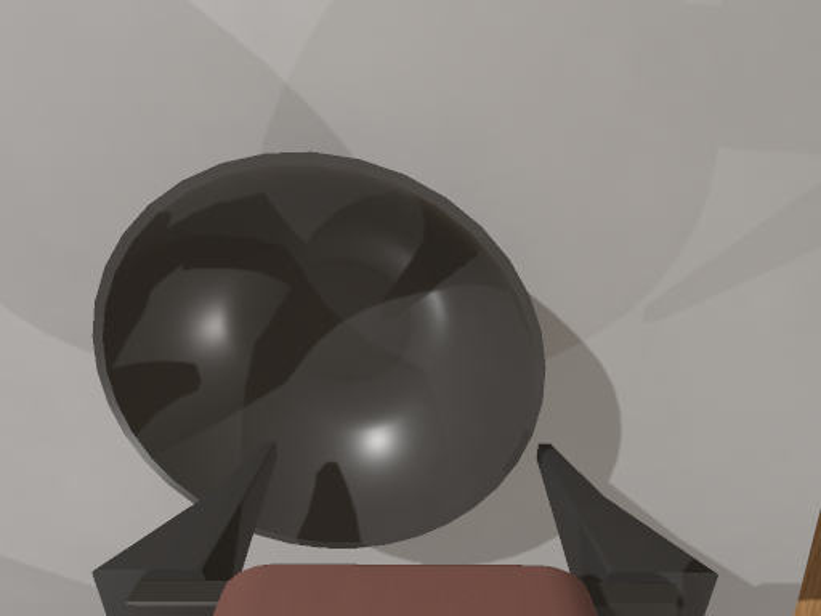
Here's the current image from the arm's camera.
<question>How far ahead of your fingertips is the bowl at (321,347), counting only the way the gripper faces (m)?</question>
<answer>~0.035 m.</answer>
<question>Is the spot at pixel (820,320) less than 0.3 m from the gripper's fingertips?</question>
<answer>Yes.</answer>
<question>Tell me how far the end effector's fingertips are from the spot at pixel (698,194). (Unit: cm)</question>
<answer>~13.5 cm.</answer>
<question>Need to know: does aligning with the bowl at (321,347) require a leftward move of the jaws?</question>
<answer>Yes.</answer>
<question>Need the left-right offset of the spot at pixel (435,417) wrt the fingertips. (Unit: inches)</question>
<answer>0.4 in right.</answer>
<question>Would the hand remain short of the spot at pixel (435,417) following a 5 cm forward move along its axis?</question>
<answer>No.</answer>
